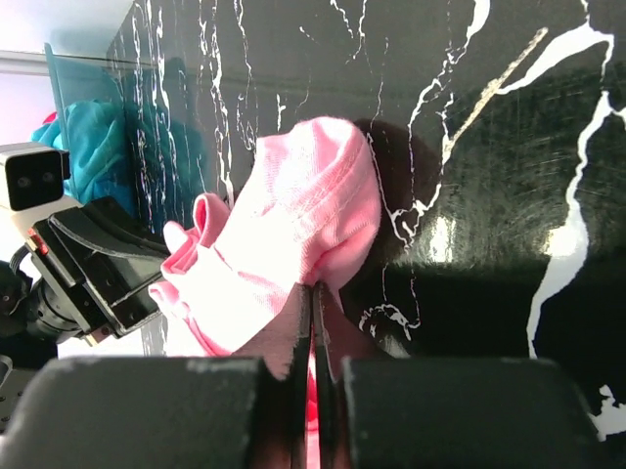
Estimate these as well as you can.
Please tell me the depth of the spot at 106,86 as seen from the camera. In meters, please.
Depth: 0.557m.
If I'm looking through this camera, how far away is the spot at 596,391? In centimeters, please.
That's 8.0cm.
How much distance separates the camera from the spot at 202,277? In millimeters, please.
It's roughly 172mm from the lens.
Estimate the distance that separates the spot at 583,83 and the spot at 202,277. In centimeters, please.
Roughly 15.0cm in a straight line.
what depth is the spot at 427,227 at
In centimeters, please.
11.2cm, roughly.
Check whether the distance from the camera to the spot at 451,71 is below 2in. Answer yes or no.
no
